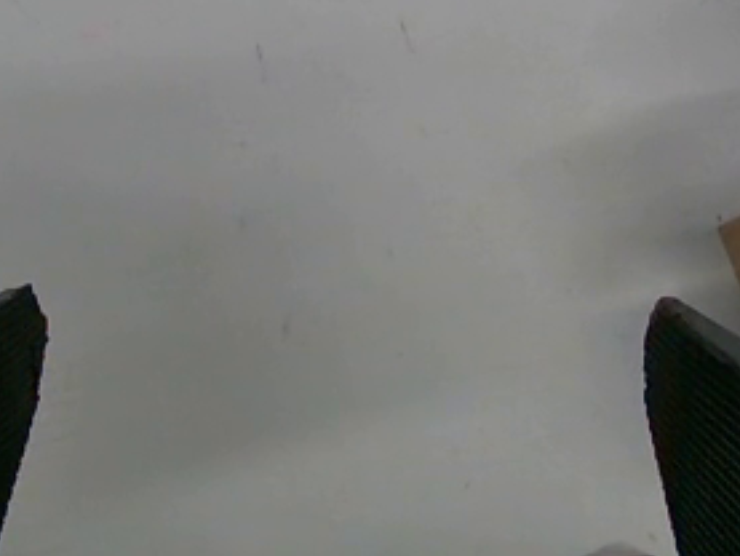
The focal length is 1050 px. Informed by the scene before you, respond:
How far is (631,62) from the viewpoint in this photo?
464 millimetres

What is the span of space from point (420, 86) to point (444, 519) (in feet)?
0.553

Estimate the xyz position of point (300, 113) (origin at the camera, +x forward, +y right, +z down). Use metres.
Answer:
(0.400, -0.027, -0.064)

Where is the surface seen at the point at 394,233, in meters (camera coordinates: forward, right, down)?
(0.402, 0.009, -0.017)

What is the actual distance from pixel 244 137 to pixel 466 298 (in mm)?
105

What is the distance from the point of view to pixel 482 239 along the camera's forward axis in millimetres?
415

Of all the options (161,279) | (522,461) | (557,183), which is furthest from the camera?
(557,183)

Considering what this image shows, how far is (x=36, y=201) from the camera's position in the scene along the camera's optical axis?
35.7cm

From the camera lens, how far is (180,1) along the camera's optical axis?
1.291 feet

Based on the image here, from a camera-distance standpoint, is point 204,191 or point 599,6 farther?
point 599,6

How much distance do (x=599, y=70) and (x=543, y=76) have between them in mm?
29

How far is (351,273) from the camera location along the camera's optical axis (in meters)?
0.392

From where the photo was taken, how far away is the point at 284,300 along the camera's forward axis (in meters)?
0.380

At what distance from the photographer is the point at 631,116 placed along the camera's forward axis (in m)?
0.457

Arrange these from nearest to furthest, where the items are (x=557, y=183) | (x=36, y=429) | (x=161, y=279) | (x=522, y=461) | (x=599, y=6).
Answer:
(x=36, y=429) → (x=161, y=279) → (x=522, y=461) → (x=557, y=183) → (x=599, y=6)

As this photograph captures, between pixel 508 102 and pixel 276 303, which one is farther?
pixel 508 102

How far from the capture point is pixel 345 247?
39.4 cm

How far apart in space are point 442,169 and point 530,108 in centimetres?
5.3

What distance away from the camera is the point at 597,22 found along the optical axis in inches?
18.22

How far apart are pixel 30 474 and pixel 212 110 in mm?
142

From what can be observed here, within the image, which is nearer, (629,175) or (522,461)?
(522,461)

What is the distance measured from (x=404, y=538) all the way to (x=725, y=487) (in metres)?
0.271

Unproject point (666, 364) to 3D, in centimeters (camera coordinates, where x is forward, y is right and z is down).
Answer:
(13.6, 3.8, 1.1)
